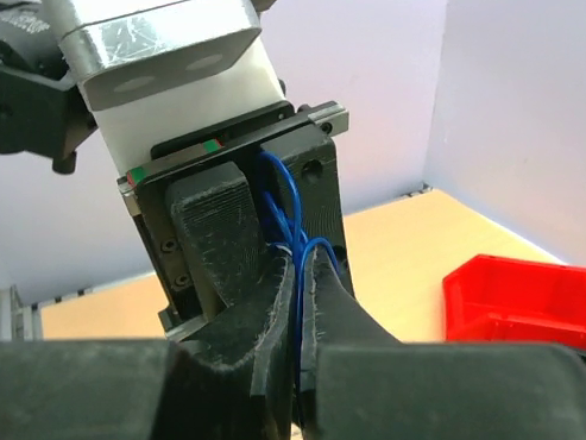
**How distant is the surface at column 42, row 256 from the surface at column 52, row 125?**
around 53.0cm

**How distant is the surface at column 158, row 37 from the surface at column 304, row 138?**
around 5.8cm

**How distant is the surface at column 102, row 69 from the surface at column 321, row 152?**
around 6.8cm

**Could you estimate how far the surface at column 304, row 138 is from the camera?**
around 14.9cm

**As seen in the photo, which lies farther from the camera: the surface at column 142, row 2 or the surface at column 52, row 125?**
the surface at column 52, row 125

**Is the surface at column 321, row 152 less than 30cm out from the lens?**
yes

